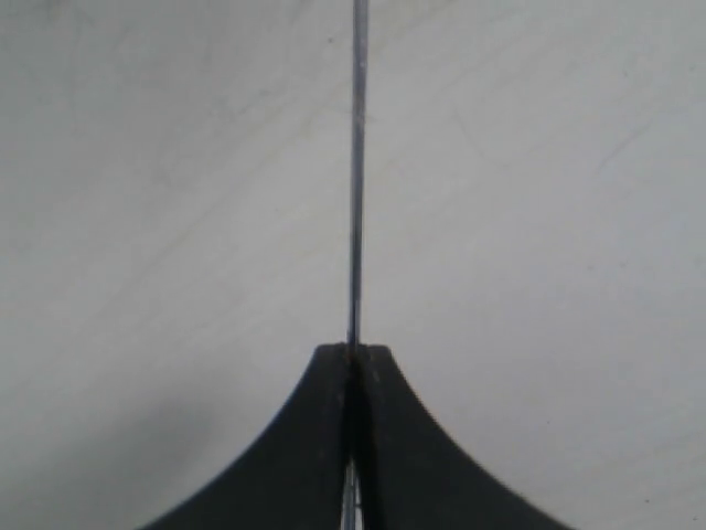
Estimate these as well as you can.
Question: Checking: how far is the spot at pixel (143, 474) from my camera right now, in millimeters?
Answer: 205 mm

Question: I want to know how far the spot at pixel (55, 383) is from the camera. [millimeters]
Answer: 196 mm

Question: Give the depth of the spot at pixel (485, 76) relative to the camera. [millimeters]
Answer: 134 mm

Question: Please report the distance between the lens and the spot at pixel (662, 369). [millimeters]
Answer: 152 mm

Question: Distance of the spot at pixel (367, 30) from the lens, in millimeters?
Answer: 135 mm

